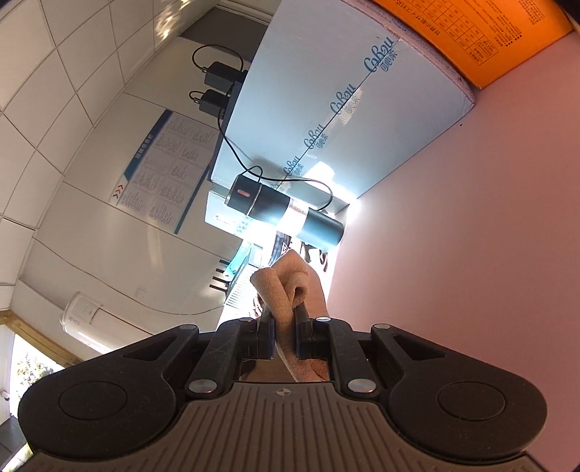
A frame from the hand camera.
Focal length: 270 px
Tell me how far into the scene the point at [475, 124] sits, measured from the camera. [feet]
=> ~0.8 feet
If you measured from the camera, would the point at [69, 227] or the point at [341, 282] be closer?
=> the point at [341, 282]
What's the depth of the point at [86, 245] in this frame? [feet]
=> ~6.6 feet
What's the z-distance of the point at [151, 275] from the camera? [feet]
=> ~7.1 feet
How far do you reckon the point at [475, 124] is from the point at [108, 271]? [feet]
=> ~8.4 feet
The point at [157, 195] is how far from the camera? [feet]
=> ~7.6 feet
